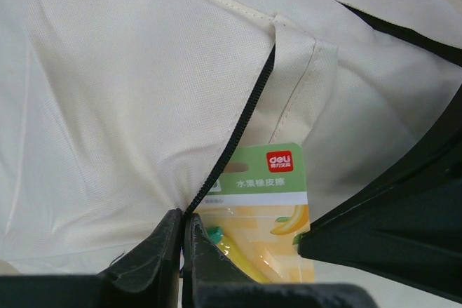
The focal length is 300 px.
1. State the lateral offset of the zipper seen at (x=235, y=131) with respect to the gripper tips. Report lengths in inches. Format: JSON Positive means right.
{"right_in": 1.1}
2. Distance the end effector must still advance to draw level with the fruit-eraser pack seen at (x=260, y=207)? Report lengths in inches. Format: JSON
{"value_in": 0.6}
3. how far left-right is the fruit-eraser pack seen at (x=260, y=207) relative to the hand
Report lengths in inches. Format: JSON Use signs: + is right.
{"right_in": 1.6}
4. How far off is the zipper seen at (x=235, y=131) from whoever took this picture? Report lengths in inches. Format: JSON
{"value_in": 6.7}
